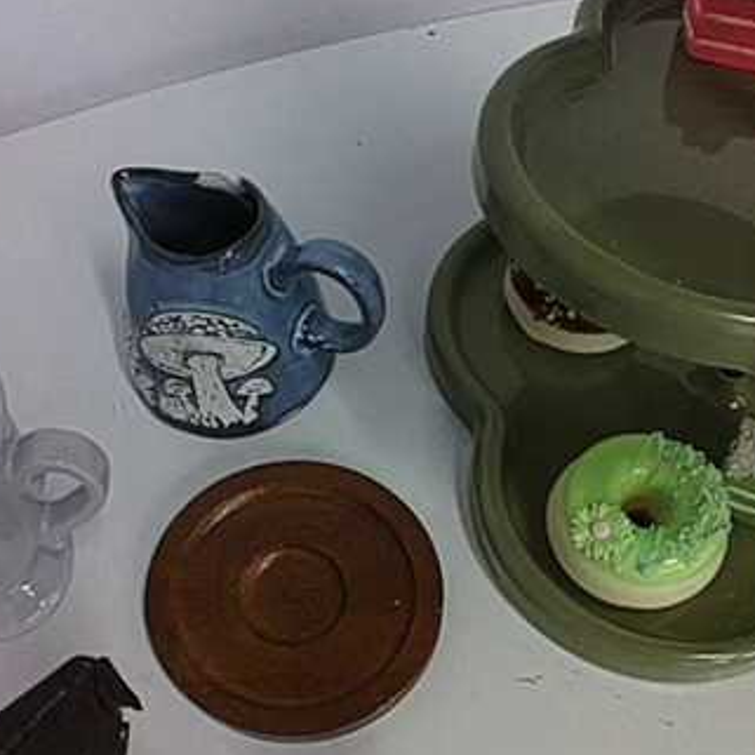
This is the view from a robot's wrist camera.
Question: Suppose another picture is butted against this photo's right edge. Is the green doughnut nearer that shared border than the opposite edge?
Answer: yes

Question: If only the left half of the picture were kept, would the green doughnut be cropped out?
Answer: yes

